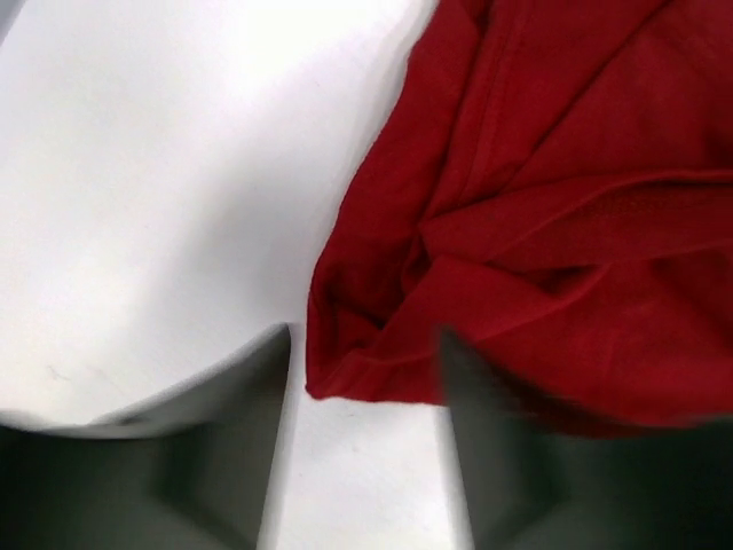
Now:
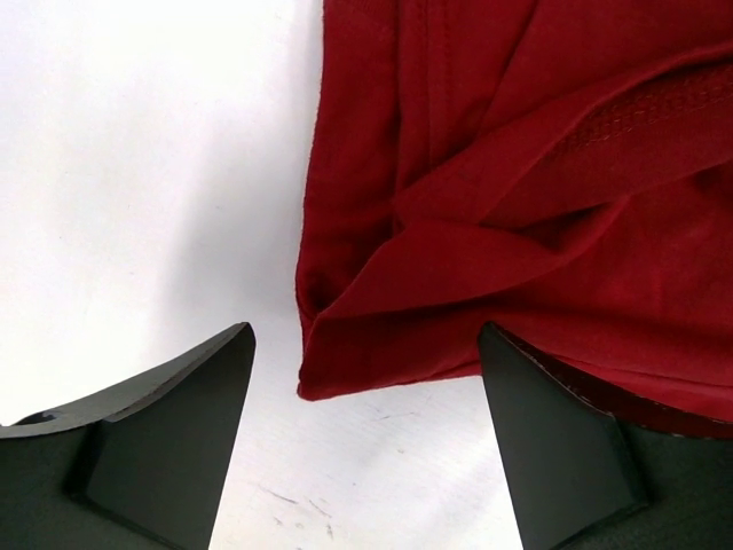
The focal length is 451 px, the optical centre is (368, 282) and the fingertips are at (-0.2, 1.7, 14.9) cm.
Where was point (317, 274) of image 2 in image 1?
[336, 270]
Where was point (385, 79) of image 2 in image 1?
[443, 125]
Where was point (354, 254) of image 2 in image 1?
[373, 263]
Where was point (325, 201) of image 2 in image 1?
[361, 209]
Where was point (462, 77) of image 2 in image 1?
[505, 142]
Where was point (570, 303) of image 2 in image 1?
[544, 343]
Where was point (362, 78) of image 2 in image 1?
[426, 118]
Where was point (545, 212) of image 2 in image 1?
[546, 262]
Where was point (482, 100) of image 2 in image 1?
[515, 164]
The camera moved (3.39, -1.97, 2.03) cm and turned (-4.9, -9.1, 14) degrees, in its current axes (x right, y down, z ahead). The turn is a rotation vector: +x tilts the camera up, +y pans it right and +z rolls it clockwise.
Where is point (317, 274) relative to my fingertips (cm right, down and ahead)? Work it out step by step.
Match in image 1: (336, 270)
Lens distortion: small
Corrected for the turn = (336, 270) rotated by (4.9, 9.1, -14) degrees = (400, 231)
Shift in x = 400 - 317 = 83 px
Pixels from centre = 400 - 368 = 32 px
Depth = (focal length × move right - pixels from centre × move ahead) / shift = (451 × 3.39 - 32 × 2.03) / 83 = (1528.89 - 64.96) / 83 = 1463.93 / 83 = 17.6 cm
Right of the camera = (x - centre x) × depth / focal length = (317 - 368) × 17.6 / 451 = -2.0 cm
Down from the camera = (y - centre y) × depth / focal length = (274 - 282) × 17.6 / 451 = -0.3 cm
Offset = (right, down, depth) - fingertips = (-2.0, -0.3, 17.6) - (-0.2, 1.7, 14.9) = (-1.8, -2.0, 2.7) cm
Would the fingertips close on that exact spot? no
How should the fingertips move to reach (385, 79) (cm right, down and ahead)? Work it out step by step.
Match in image 1: (443, 125)
Lens distortion: small
Corrected for the turn = (443, 125) rotated by (4.9, 9.1, -14) degrees = (474, 51)
Shift in x = 474 - 385 = 89 px
Pixels from centre = 474 - 368 = 106 px
Depth = (focal length × move right - pixels from centre × move ahead) / shift = (451 × 3.39 - 106 × 2.03) / 89 = (1528.89 - 215.18) / 89 = 1313.71 / 89 = 14.8 cm
Right of the camera = (x - centre x) × depth / focal length = (385 - 368) × 14.8 / 451 = 0.6 cm
Down from the camera = (y - centre y) × depth / focal length = (79 - 282) × 14.8 / 451 = -6.7 cm
Offset = (right, down, depth) - fingertips = (0.6, -6.7, 14.8) - (-0.2, 1.7, 14.9) = (0.8, -8.4, -0.1) cm
Would the fingertips close on that exact spot? no
